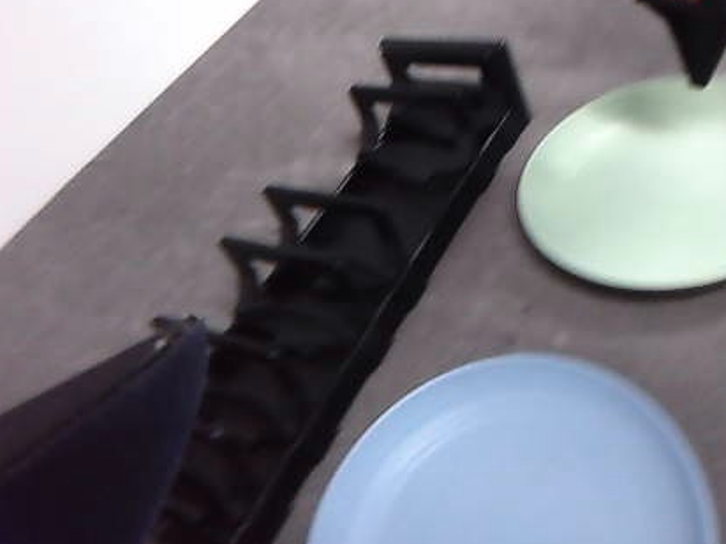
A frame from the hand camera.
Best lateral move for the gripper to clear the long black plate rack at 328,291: right.
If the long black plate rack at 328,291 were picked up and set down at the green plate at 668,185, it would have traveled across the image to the right.
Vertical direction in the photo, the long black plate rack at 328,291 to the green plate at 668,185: up.
